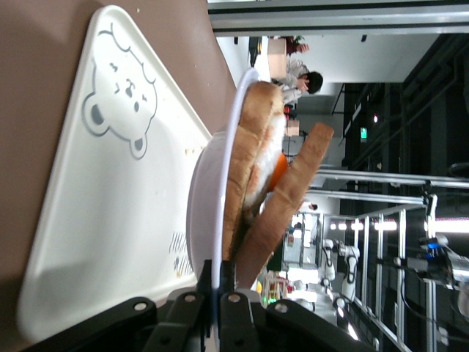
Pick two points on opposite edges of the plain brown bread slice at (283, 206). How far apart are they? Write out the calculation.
Real size: about 1.7 cm
Endpoints: (270, 198), (294, 213)
Apparent size = sqrt((294 - 270)^2 + (213 - 198)^2) = 28 px
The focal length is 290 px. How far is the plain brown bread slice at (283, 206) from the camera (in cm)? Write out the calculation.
Depth = focal length * real size / apparent size = 290 * 1.7 / 28 = 17.6 cm
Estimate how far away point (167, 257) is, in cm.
39.4
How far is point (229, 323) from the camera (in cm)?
9.5
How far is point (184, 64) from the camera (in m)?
0.413
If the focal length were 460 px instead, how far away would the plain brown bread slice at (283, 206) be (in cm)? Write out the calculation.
Depth = focal length * real size / apparent size = 460 * 1.7 / 28 = 27.9 cm
